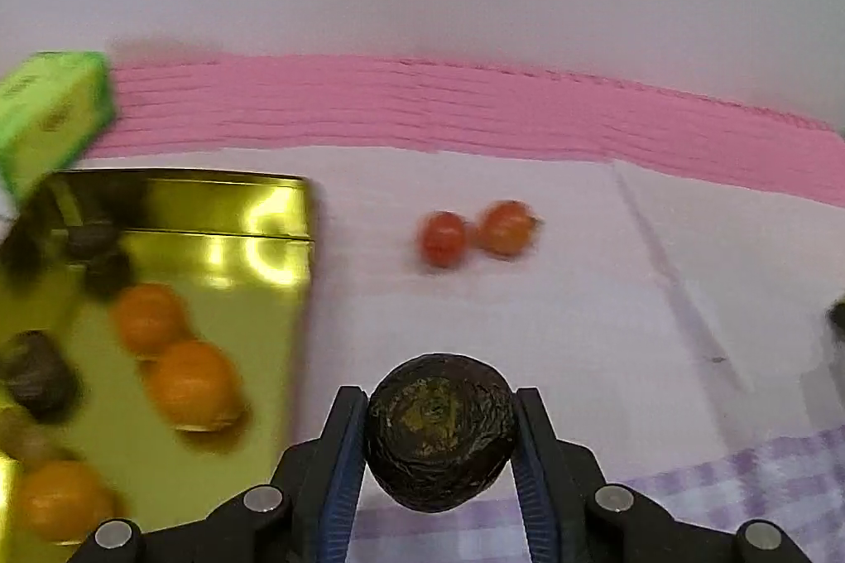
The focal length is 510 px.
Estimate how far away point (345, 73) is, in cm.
41.8
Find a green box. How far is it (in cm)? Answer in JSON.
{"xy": [28, 118], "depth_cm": 24.2}
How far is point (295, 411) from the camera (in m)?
0.216
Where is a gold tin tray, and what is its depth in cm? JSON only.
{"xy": [245, 239], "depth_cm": 27.9}
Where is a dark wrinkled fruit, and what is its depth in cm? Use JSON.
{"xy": [440, 441], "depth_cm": 10.4}
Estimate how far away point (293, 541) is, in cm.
7.0
